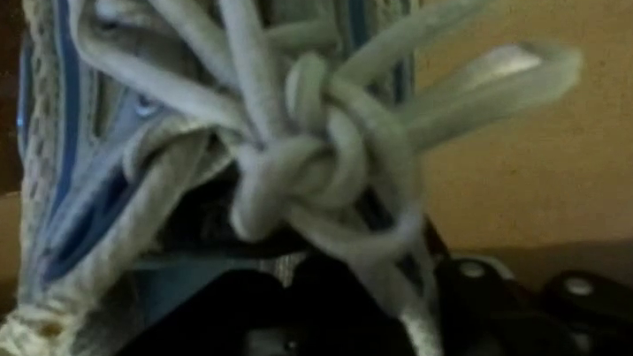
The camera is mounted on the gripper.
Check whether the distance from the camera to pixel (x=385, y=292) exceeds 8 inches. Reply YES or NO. NO
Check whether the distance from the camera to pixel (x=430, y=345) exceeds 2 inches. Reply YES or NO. YES
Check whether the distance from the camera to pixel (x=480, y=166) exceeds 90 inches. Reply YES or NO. NO
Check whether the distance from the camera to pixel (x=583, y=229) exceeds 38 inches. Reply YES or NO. YES
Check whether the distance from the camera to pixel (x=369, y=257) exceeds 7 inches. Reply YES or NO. NO
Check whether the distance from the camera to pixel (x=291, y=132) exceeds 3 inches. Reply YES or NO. YES
